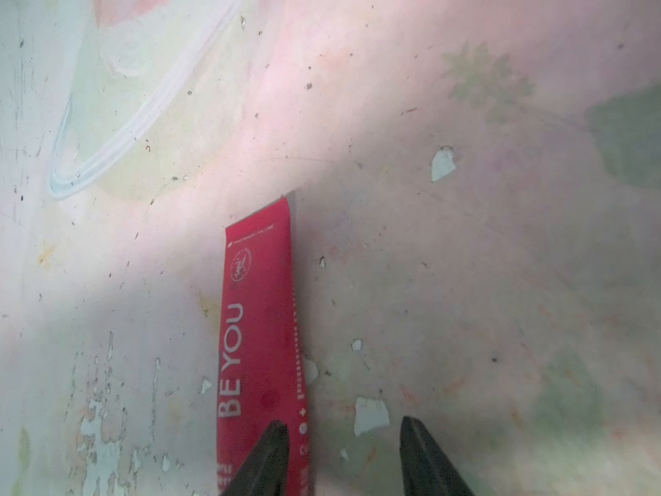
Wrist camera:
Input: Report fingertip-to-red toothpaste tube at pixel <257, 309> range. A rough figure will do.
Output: around 55 millimetres
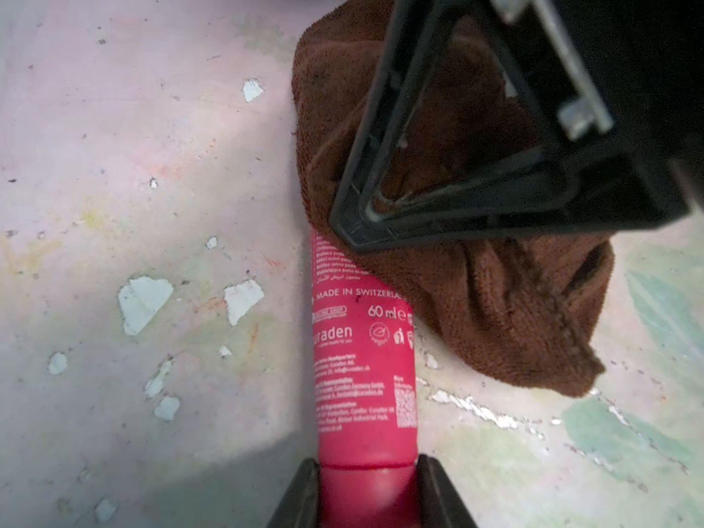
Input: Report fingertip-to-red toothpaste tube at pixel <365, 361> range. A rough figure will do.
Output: around 29 millimetres
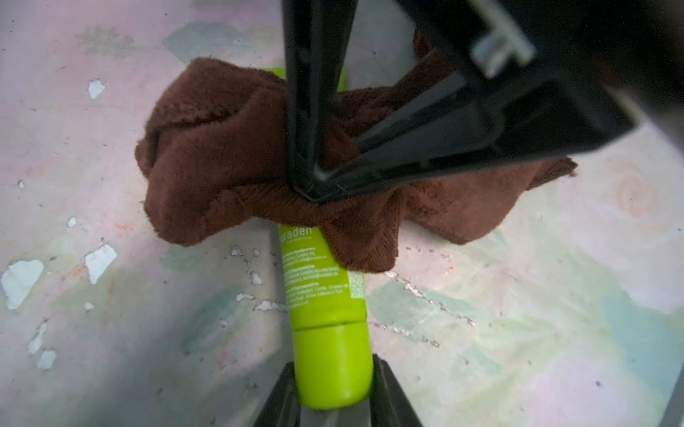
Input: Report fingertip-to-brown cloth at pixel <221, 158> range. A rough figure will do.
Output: around 81 millimetres
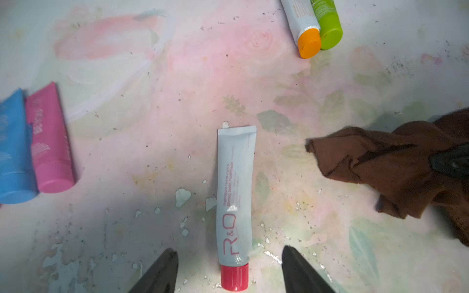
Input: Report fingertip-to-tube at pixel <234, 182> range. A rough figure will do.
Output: around 102 millimetres
